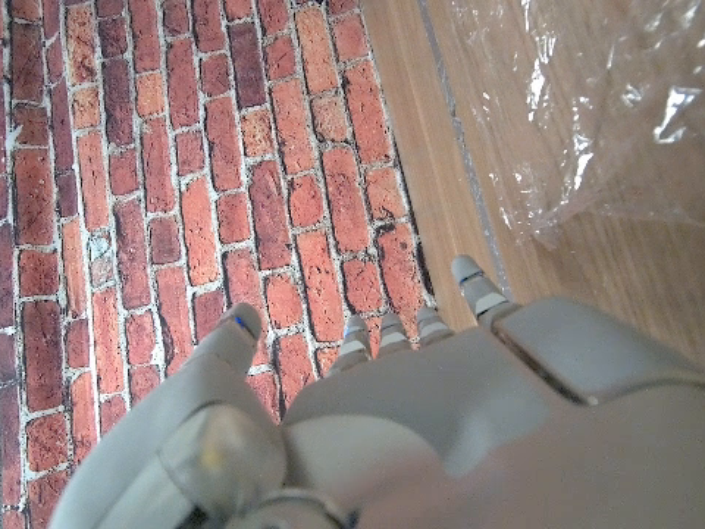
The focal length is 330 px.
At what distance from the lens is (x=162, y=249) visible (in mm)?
589

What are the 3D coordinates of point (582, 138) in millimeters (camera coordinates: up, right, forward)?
(53, 106, 156)

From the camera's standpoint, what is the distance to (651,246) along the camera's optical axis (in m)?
0.13

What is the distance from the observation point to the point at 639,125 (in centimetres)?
12.8

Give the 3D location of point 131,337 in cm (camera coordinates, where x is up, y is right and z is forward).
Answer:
(-12.1, -39.9, 57.2)

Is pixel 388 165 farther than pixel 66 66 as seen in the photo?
No

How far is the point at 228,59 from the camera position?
0.64m

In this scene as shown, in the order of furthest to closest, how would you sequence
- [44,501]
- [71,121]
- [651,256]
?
1. [71,121]
2. [44,501]
3. [651,256]

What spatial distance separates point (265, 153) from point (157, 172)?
211 mm

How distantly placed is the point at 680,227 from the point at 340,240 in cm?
46.6

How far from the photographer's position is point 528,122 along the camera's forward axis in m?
0.19

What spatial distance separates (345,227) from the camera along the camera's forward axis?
567 mm

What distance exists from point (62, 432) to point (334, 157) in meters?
0.67

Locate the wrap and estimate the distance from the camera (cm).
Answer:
(644, 118), 12.5 cm

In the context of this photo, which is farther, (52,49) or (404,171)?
(52,49)

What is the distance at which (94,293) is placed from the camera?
593 mm

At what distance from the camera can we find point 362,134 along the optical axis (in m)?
0.59

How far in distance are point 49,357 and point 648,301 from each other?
2.716 ft
